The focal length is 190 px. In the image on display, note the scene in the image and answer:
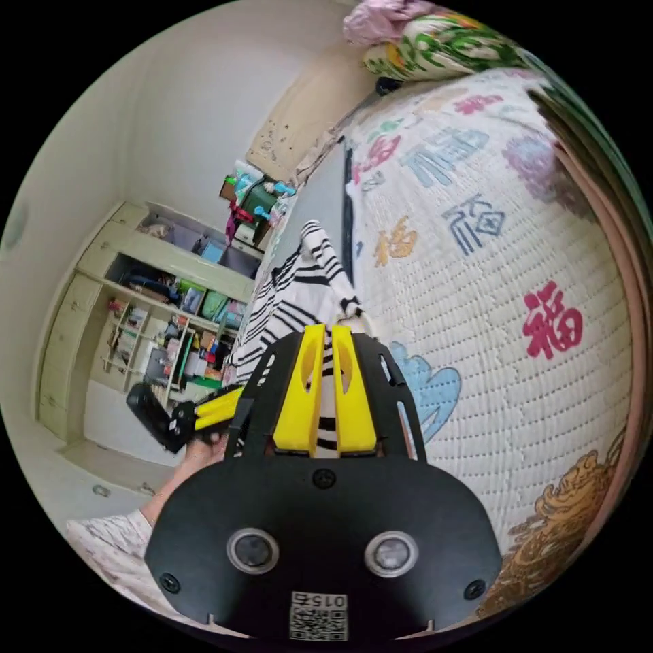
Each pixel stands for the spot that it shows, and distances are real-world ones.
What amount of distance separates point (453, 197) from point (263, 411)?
363 mm

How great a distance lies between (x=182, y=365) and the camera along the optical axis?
237.3cm

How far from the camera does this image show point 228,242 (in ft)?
7.868

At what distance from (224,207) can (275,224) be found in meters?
1.488

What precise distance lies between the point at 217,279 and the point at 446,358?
3.409 metres

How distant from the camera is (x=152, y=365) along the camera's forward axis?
2.273 meters

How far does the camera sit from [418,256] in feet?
0.813

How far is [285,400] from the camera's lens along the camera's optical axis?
0.073m

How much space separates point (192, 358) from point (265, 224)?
2.291 metres

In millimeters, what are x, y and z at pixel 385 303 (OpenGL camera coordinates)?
(92, 43, -272)

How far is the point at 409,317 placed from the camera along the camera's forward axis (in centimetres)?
23.4

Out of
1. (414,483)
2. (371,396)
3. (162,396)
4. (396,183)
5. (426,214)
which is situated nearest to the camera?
(414,483)

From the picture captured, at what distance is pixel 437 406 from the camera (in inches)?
6.85

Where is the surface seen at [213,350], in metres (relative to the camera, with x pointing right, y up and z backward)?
(-1.711, -0.289, -2.702)

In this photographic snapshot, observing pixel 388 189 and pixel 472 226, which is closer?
pixel 472 226

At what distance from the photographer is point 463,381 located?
0.525 ft

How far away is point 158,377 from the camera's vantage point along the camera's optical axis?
7.415ft

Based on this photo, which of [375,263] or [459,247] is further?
[375,263]

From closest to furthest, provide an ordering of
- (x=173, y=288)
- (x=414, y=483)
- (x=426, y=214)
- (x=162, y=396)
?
(x=414, y=483) < (x=426, y=214) < (x=162, y=396) < (x=173, y=288)

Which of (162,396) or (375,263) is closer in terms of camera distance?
(375,263)

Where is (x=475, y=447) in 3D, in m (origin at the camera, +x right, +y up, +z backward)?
(0.144, -0.109, -0.128)

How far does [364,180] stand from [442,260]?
431 millimetres

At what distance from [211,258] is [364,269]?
3.564 meters
